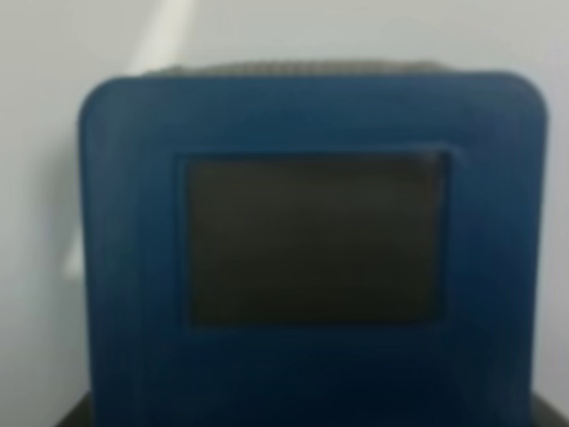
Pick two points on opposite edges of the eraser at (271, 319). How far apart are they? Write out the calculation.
Real span ≈ 5.0 cm
Edge pixels: (89, 319), (533, 319)
Span in the image = 533 − 89 = 444 px
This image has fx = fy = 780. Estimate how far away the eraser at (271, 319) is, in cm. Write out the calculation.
Depth = focal length × real span / span in the image = 780 × 5.0 / 444 = 8.8 cm
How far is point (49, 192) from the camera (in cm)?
13.6
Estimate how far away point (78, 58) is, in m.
0.133
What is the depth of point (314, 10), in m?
0.133
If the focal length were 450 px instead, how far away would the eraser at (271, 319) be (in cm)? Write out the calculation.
Depth = focal length × real span / span in the image = 450 × 5.0 / 444 = 5.1 cm
